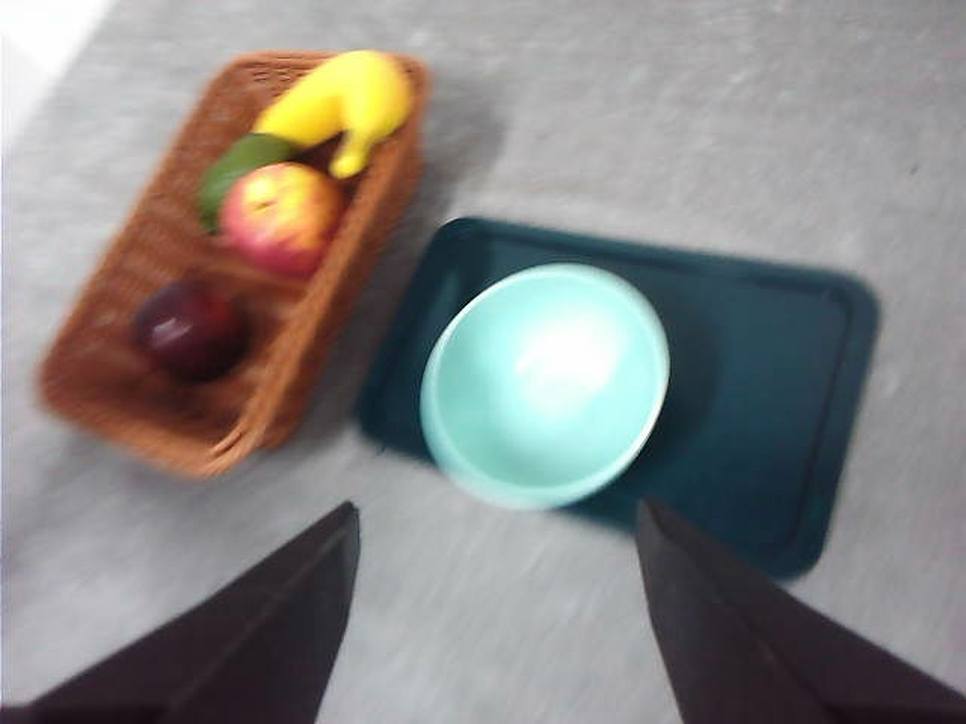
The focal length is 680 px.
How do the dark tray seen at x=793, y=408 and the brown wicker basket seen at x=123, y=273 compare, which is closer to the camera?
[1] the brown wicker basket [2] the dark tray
2

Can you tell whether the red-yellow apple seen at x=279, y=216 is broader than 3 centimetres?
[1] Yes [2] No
1

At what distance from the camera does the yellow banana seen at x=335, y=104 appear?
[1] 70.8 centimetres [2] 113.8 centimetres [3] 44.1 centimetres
3

